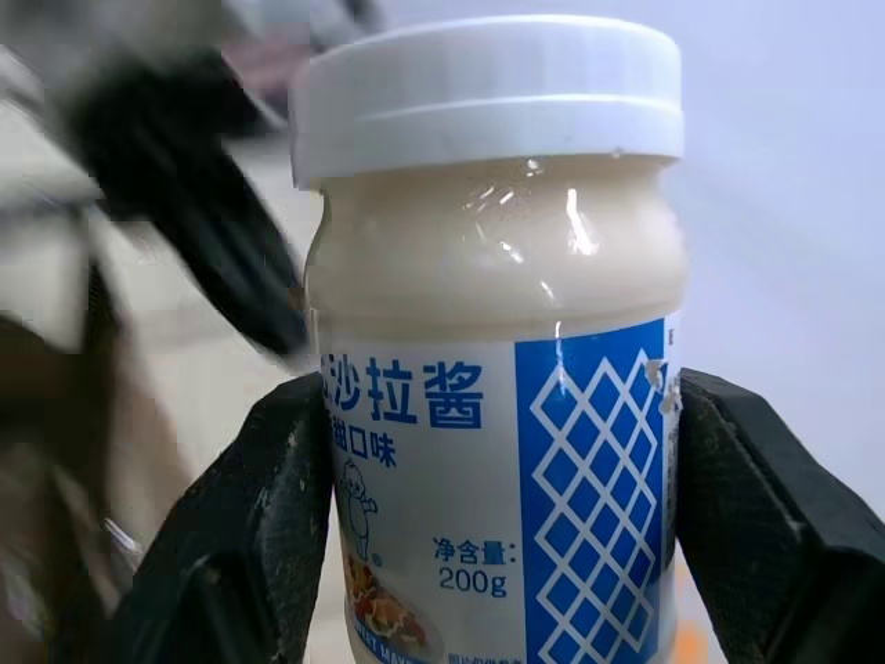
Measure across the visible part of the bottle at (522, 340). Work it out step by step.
Actual size ≈ 4.9 cm
Opposite edges: (315, 347), (678, 336)
Apparent size = √((678 − 315)² + (347 − 336)²) = 363 px
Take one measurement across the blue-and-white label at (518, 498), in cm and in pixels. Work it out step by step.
Actual size ≈ 4.7 cm
Opposite edges: (339, 510), (671, 489)
Apparent size = √((671 − 339)² + (510 − 489)²) = 333 px
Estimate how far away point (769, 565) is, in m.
0.062
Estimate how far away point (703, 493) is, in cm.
7.6
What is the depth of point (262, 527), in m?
0.061
